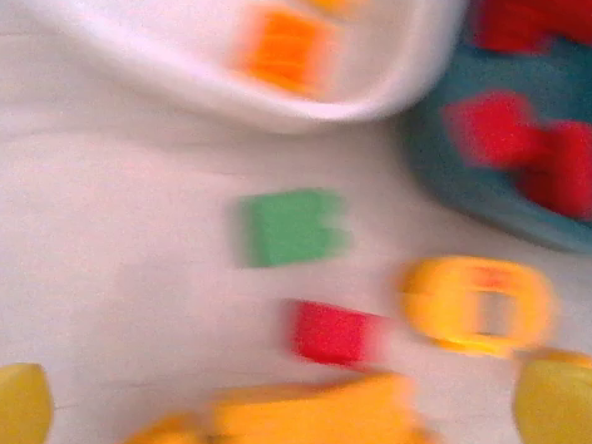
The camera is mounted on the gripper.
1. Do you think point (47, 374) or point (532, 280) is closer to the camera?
Point (47, 374).
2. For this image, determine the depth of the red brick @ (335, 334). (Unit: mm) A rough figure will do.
Approx. 202 millimeters.
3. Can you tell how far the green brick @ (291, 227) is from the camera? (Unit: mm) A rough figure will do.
Approx. 218 millimeters.
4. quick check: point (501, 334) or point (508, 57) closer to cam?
Point (501, 334).
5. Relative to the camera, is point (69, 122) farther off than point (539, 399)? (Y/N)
Y.
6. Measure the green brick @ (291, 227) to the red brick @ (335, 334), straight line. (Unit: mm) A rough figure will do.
Approx. 49 millimeters.
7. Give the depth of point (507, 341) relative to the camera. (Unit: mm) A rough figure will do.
Approx. 223 millimeters.
